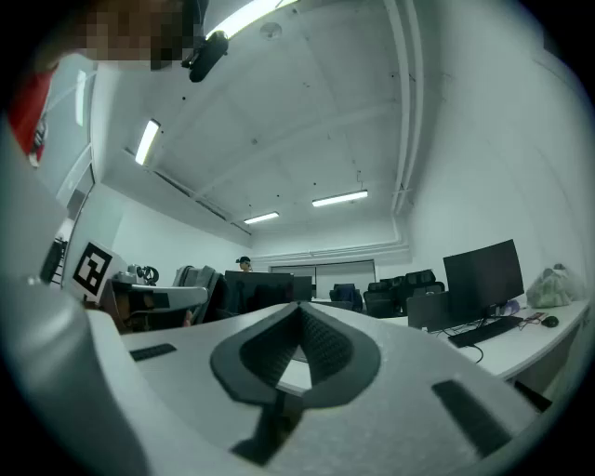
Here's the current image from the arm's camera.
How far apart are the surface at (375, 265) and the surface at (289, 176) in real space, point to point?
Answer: ~10.2 ft
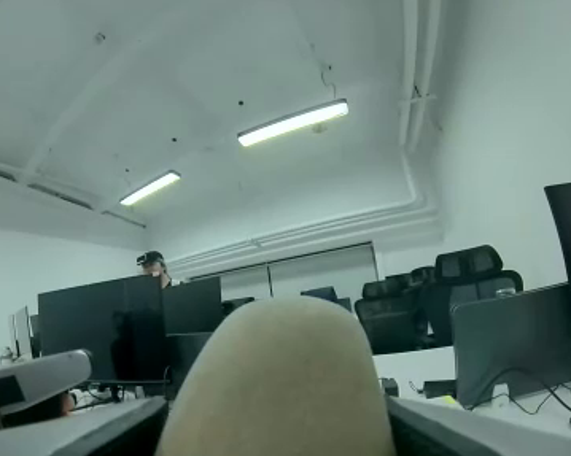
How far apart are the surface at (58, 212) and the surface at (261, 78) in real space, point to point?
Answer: ~12.7 ft
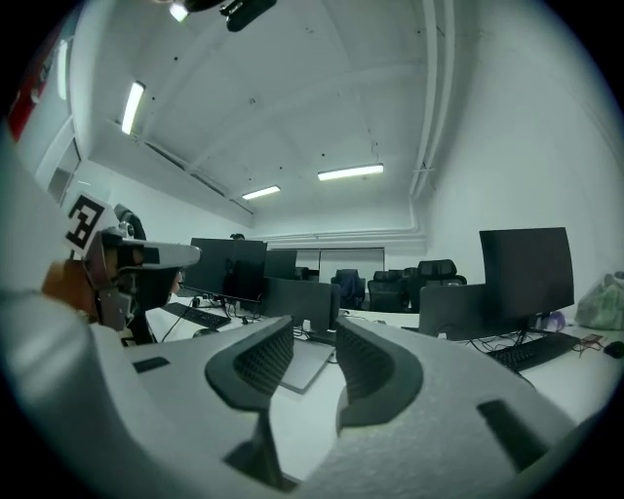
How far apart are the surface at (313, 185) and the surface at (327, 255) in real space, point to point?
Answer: ~6.5 ft
